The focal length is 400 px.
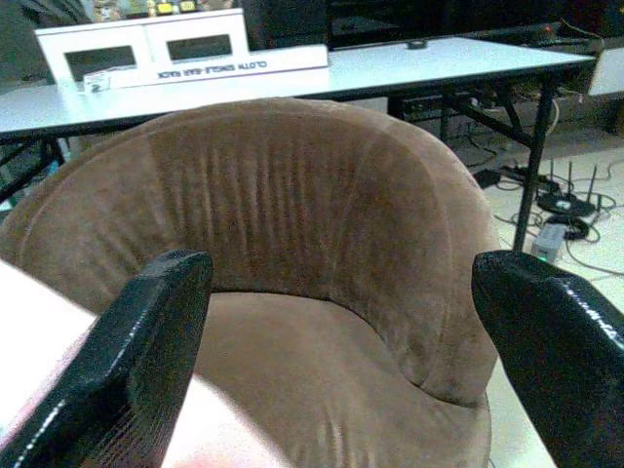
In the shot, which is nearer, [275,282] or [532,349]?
[532,349]

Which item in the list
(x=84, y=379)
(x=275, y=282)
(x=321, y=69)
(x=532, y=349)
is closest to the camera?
(x=84, y=379)

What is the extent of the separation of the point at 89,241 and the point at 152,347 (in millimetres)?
763

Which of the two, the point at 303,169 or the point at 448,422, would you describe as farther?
the point at 303,169

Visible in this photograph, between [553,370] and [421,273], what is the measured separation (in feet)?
1.625

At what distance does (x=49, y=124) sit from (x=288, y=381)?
0.768m

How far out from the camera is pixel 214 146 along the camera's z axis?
0.791m

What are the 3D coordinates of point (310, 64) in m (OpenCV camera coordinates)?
(0.004, -0.501, 1.196)

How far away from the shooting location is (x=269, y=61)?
46.96 inches

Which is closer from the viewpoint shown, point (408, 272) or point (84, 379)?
point (84, 379)

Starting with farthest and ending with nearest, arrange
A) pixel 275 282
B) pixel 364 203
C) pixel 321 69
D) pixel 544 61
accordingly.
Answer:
1. pixel 321 69
2. pixel 544 61
3. pixel 275 282
4. pixel 364 203

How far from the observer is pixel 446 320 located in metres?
0.523

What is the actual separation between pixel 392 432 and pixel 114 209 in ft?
2.031

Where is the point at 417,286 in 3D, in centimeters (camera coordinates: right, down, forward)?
(15.3, 7.9, 55.7)

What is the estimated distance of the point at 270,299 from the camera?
2.668ft

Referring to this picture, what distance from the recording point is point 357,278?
715mm

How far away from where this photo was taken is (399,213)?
615 millimetres

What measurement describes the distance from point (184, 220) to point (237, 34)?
0.950 metres

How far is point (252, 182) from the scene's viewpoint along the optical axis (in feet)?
2.554

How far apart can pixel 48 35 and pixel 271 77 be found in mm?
846

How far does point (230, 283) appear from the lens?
83.8 centimetres

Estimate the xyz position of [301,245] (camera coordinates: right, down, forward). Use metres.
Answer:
(-0.015, 0.029, 0.772)

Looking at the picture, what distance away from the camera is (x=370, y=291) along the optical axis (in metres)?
0.683
